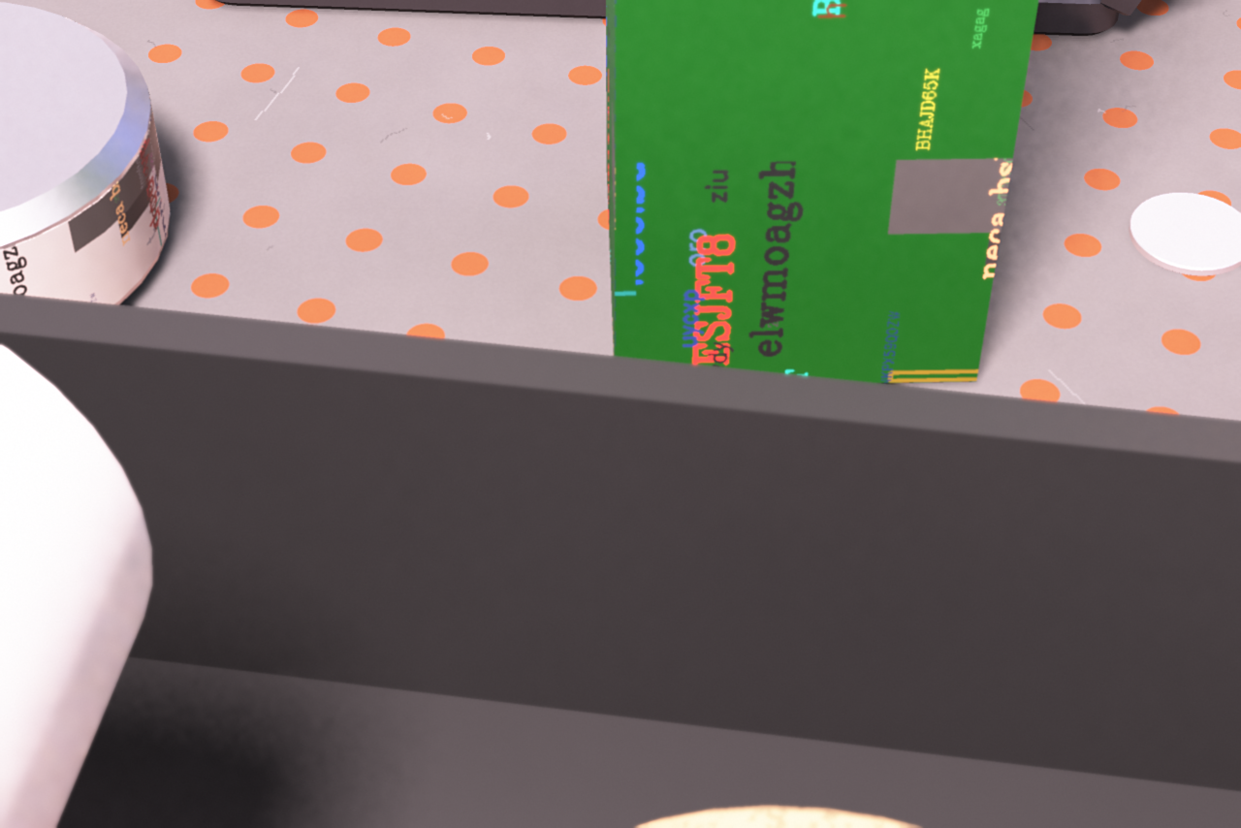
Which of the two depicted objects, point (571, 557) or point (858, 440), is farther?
point (571, 557)

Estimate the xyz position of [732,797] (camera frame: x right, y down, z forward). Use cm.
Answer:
(1.8, 6.1, 33.9)

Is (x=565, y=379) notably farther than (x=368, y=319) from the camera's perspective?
No

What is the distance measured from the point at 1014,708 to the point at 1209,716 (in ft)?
0.097

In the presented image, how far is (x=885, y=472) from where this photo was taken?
303 millimetres

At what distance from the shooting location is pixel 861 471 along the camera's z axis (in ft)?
0.995

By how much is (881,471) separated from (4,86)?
0.212 metres

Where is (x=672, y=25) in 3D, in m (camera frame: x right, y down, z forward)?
(0.009, -0.064, 0.354)

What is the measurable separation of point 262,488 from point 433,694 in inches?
2.01

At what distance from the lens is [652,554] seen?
32.2cm

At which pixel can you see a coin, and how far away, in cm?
(1188, 234), 44.2 cm

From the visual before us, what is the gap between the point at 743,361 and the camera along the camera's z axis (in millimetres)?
406

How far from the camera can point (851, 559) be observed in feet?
1.037

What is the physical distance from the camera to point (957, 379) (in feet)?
1.349

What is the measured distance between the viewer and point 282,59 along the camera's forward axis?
49.0cm

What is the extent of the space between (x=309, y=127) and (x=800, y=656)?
19.7 centimetres

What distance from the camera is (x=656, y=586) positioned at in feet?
1.072
